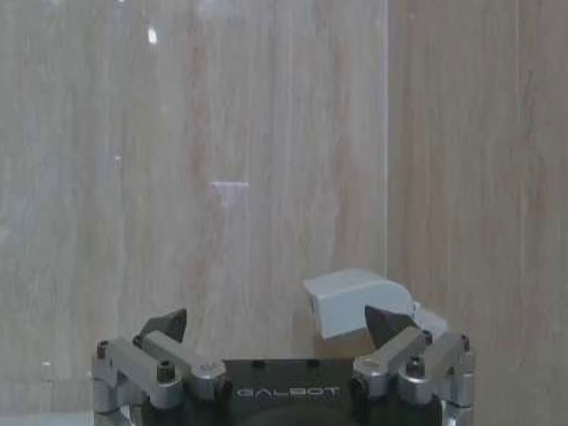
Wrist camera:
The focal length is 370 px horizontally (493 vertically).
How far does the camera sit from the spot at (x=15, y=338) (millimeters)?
408
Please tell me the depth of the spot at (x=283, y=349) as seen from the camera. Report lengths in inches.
18
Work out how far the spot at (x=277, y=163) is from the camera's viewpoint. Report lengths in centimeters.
48
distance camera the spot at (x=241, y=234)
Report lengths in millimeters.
465
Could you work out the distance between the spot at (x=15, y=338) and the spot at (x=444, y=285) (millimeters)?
499
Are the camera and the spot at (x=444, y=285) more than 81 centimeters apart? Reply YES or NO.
NO
